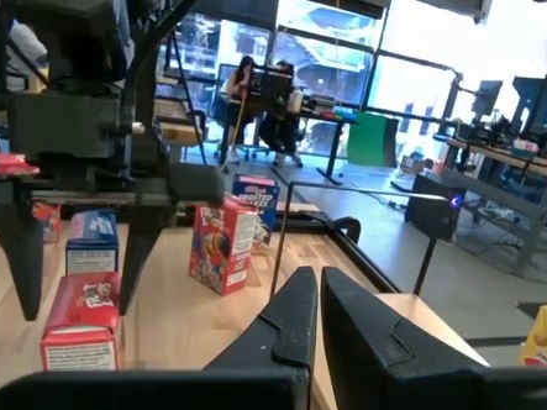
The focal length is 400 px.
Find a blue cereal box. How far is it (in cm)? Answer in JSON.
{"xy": [90, 246], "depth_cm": 33.8}
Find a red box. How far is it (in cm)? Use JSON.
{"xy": [83, 331], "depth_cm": 23.4}
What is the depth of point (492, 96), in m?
3.688
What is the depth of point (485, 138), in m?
3.631
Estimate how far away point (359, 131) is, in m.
4.662
